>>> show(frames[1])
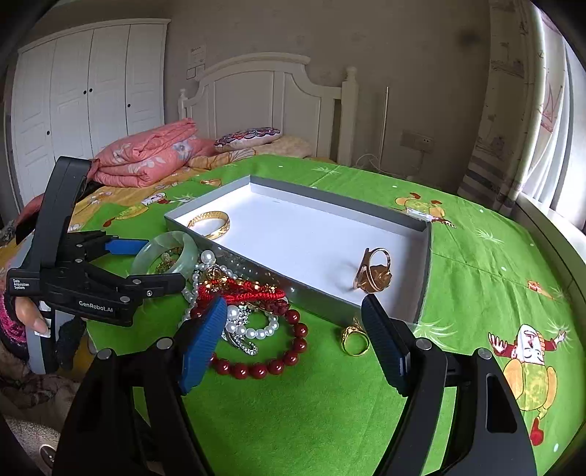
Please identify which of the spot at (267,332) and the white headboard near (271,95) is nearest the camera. spot at (267,332)
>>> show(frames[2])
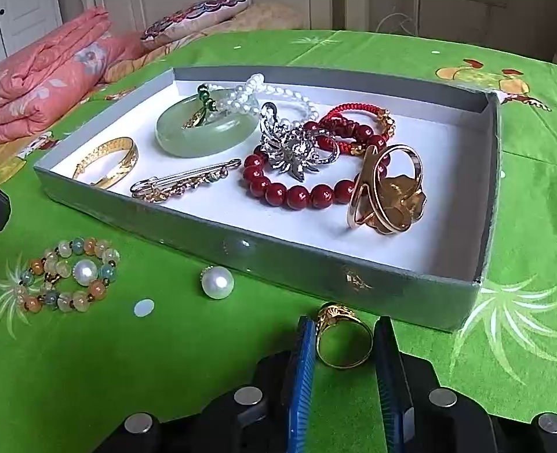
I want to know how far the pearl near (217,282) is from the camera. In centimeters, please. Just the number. 14.1
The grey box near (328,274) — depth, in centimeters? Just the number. 12.0
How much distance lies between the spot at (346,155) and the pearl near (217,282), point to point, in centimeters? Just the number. 10.8
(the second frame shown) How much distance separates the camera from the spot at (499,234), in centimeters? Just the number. 14.5
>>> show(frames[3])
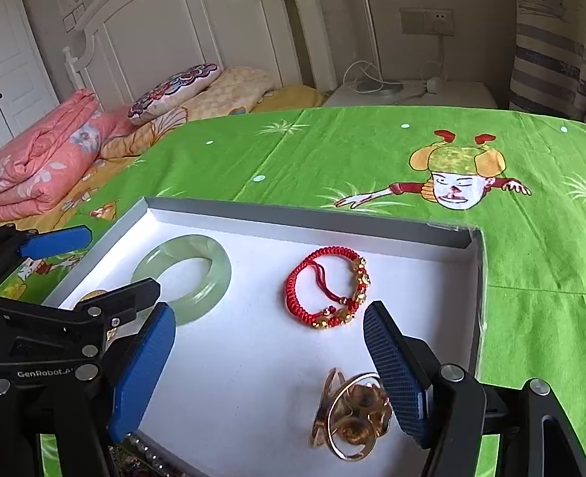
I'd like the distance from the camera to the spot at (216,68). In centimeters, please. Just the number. 99.4
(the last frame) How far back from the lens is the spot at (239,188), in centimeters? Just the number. 31.8
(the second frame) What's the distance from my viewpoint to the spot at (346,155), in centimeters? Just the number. 20.2
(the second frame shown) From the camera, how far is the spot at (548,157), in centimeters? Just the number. 18.4
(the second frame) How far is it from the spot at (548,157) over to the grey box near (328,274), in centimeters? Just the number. 18.2
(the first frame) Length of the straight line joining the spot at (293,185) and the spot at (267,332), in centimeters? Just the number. 22.6
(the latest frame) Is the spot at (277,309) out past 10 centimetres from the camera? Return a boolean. True
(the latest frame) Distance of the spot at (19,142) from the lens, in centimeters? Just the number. 79.8
